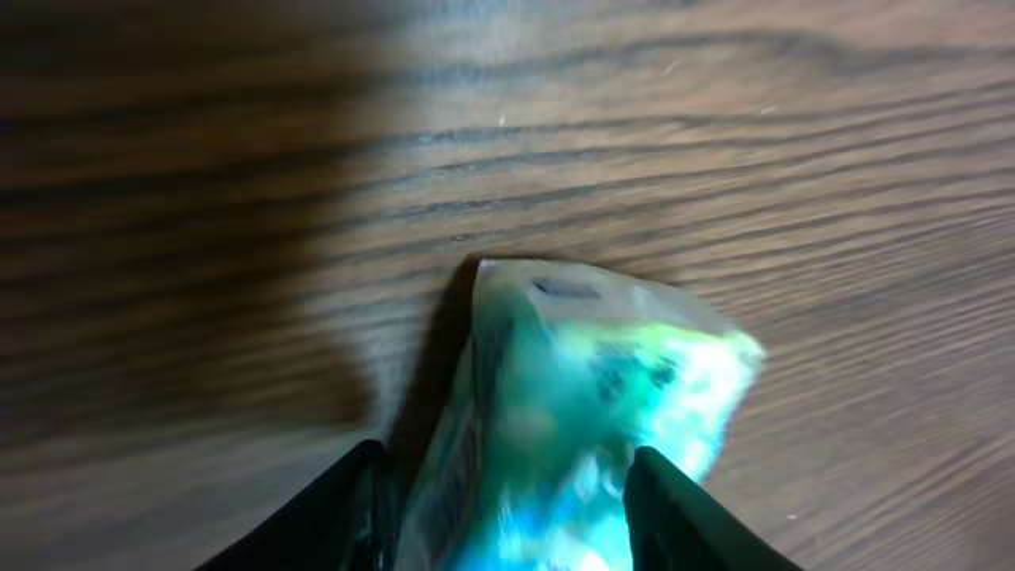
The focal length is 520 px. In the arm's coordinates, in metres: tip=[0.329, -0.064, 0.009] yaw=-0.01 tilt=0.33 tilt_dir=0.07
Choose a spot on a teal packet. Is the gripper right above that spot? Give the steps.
Teal packet: at (608, 367)
Where the gripper would land: (504, 468)
Error right in the picture ~ 0.018 m
Error up in the picture ~ 0.021 m
Picture right, in the arm's axes = (cos(yaw), sin(yaw)) = (cos(-0.01), sin(-0.01)) = (1.000, -0.010)
Picture up, in the arm's axes = (-sin(yaw), cos(yaw)) = (0.010, 1.000)
Move = error right * picture right + error up * picture up = 0.018 * (1.000, -0.010) + 0.021 * (0.010, 1.000) = (0.018, 0.021) m
Goal = tip + move = (0.329, -0.064) + (0.018, 0.021) = (0.347, -0.043) m
Length of the move = sqrt(0.018**2 + 0.021**2) = 0.028 m
Lined up (within 0.02 m)? 0.028 >= 0.02, so no
